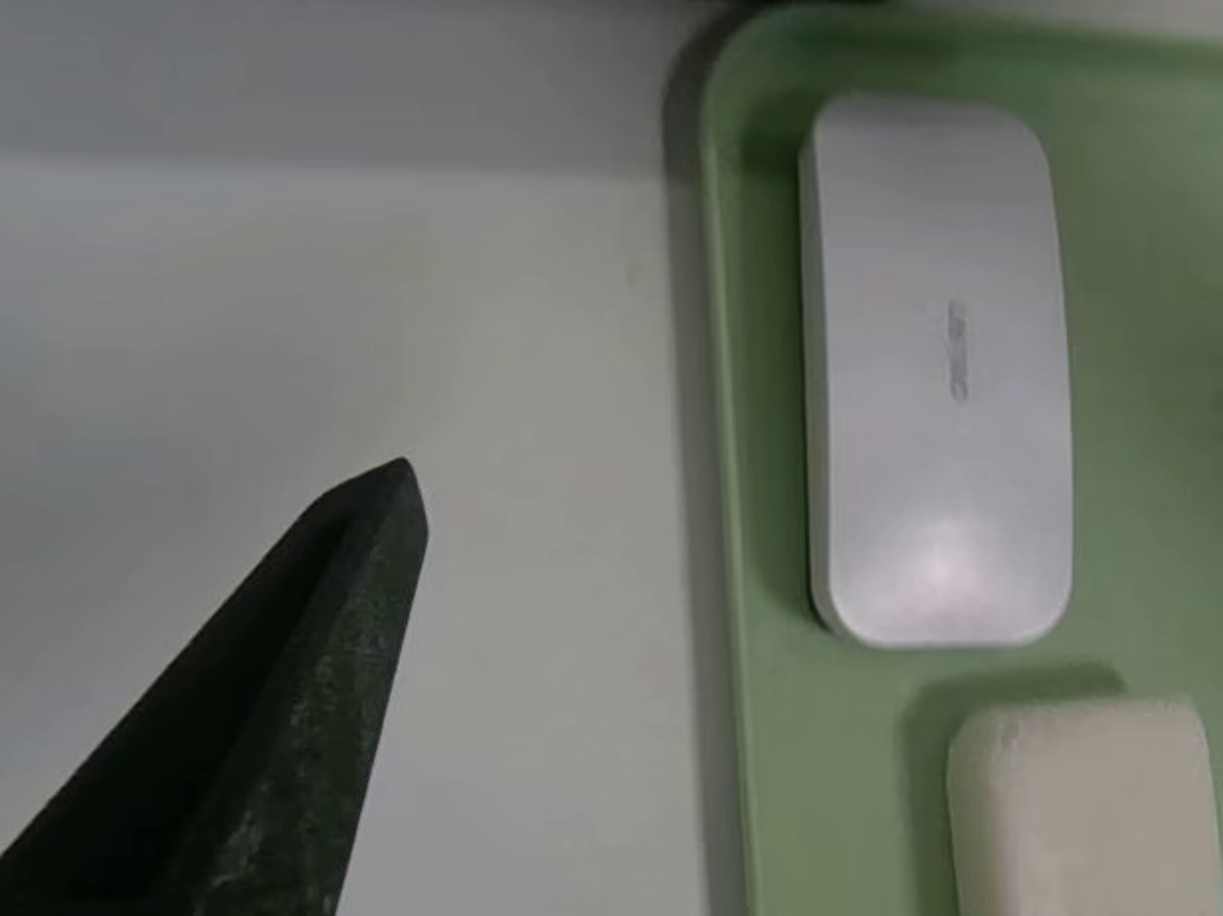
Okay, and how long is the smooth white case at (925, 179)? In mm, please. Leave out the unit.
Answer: 128
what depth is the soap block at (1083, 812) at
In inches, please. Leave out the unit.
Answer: 11.4
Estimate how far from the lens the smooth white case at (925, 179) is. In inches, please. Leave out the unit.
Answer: 11.6
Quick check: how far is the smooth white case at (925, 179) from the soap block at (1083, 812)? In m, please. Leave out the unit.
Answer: 0.150
